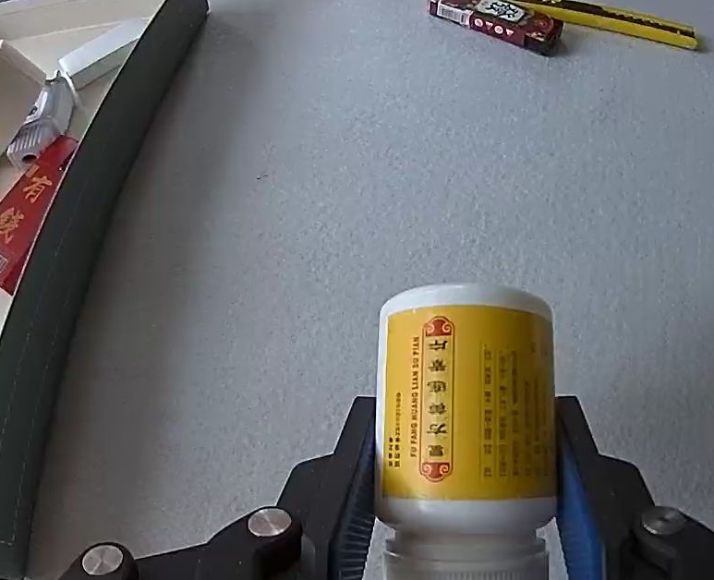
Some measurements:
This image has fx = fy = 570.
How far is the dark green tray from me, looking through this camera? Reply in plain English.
The camera sees the dark green tray at a depth of 15 cm.
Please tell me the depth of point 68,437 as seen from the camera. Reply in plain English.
The distance between the lens and point 68,437 is 17 cm.
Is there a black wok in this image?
no
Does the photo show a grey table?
yes
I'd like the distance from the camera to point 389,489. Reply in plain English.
The range from the camera to point 389,489 is 9 cm.
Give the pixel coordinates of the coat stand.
The camera can't see the coat stand from here.
